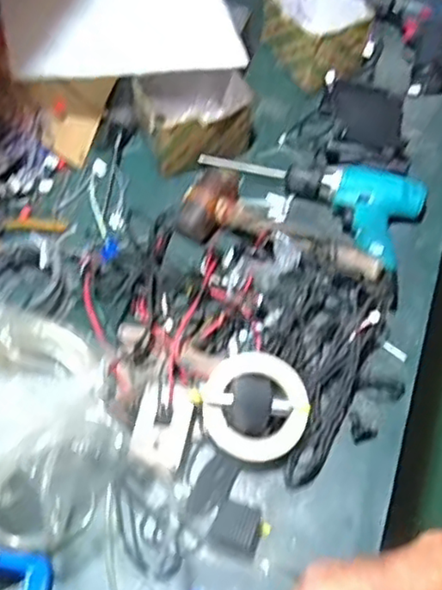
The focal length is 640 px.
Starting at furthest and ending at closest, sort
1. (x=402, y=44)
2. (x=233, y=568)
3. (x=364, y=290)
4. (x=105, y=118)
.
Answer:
(x=402, y=44)
(x=105, y=118)
(x=364, y=290)
(x=233, y=568)

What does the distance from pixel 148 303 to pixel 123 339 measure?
0.170 ft

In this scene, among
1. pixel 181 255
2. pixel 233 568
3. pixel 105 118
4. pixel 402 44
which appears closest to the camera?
pixel 233 568

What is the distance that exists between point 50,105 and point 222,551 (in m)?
0.626

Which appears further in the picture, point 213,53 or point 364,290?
point 213,53

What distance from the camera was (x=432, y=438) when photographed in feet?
4.910

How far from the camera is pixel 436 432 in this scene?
4.918 ft

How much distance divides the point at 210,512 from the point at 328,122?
0.588m

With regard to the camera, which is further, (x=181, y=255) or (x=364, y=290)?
(x=181, y=255)

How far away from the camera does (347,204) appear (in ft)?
2.820

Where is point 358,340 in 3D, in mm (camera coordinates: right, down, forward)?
(160, 53, 745)

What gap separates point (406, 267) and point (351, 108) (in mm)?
265

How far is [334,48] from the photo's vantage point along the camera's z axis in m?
0.966

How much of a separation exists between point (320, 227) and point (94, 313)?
35.8cm

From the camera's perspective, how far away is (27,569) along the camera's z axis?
610 millimetres

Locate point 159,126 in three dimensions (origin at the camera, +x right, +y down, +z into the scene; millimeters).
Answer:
(-82, -222, 863)

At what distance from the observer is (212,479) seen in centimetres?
69.9

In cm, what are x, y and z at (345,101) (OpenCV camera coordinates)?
(18.2, -28.2, 96.6)

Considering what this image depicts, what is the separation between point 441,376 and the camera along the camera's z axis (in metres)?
1.594

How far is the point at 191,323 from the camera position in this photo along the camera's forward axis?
30.48 inches

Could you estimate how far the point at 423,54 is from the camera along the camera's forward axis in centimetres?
100.2

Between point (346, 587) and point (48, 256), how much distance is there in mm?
498
